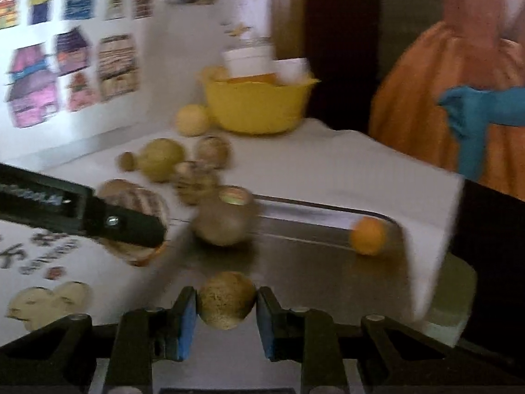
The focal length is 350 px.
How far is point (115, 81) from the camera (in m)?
0.484
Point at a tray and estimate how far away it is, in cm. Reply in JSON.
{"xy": [315, 264], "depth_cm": 28.5}
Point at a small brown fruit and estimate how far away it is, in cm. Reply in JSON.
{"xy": [226, 306], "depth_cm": 13.2}
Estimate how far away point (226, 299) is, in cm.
13.3
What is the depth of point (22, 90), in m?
0.379
